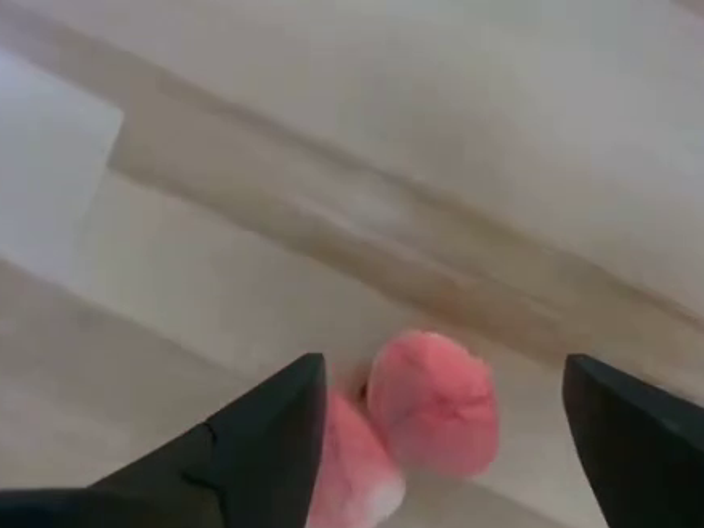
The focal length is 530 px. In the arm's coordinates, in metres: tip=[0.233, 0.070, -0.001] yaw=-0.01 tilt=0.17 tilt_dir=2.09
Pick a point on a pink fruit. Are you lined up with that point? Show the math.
Pink fruit: pixel (420, 419)
Going straight down, the gripper lands at: (459, 374)
Error right in the image ≈ -0.008 m
Error up in the image ≈ -0.009 m
Image right, in the arm's axes = (cos(yaw), sin(yaw)) = (cos(-0.01), sin(-0.01)) = (1.000, -0.010)
Image up, in the arm's axes = (-sin(yaw), cos(yaw)) = (0.010, 1.000)
Move = error right × image right + error up × image up = -0.008 × (1.000, -0.010) + (-0.009) × (0.010, 1.000) = (-0.008, -0.009) m
Goal = tip + move = (0.233, 0.070) + (-0.008, -0.009) = (0.225, 0.061) m
Length of the move = √((-0.008)² + (-0.009)²) = 0.012 m
Lined up (within 0.02 m)? 0.012 < 0.02, so yes
